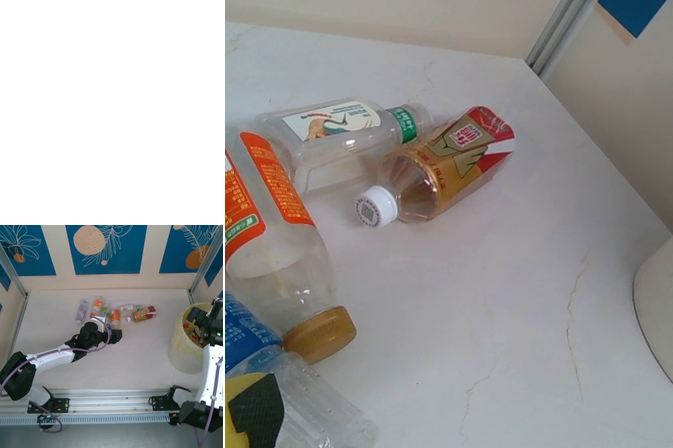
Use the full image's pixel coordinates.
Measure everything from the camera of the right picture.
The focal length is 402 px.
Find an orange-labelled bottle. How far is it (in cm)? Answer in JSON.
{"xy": [248, 214], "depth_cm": 22.8}
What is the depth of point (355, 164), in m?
0.32
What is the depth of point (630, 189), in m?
0.59
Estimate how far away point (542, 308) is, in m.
0.36
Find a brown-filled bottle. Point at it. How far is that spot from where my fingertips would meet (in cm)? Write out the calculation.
Where the fingertips would meet: pixel (478, 392), depth ≈ 9.4 cm
Brown-filled bottle: pixel (441, 168), depth ≈ 32.0 cm
Ahead = object depth − fingertip depth = 32.0 − 9.4 = 22.6 cm
Right of the fingertips ≈ -2.6 cm
Down from the fingertips ≈ -9.5 cm
Distance = √(ahead² + right² + down²) = √(22.6² + (-2.6)² + (-9.5)²) = 24.7 cm
